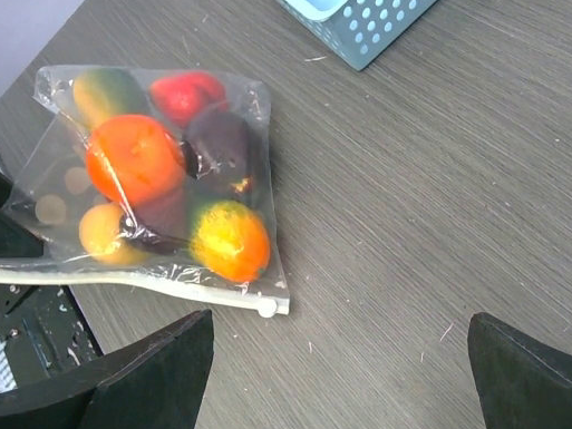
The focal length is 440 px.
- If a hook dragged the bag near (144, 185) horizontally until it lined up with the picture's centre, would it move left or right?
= right
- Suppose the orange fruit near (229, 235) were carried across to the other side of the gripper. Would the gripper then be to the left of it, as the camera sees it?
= yes
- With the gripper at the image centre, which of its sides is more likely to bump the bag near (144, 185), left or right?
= left
